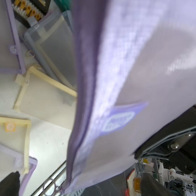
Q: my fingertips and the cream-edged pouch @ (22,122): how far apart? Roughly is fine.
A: Roughly 0.25 m.
